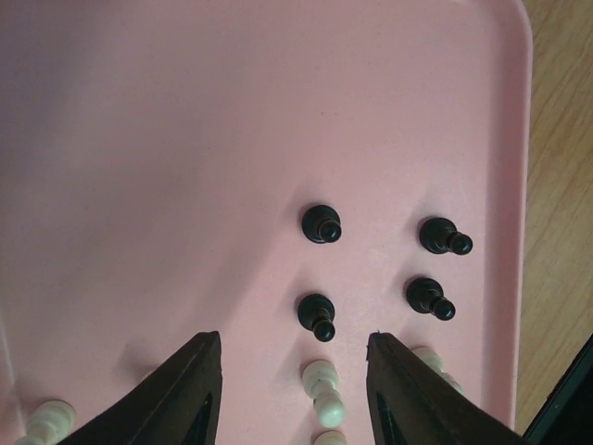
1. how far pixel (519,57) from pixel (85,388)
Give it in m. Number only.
0.222
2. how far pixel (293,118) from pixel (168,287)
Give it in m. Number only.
0.085
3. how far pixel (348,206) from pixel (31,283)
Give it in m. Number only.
0.129
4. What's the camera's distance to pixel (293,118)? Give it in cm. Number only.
14.3
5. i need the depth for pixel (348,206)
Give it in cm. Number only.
15.0
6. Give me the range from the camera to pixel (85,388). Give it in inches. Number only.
5.9
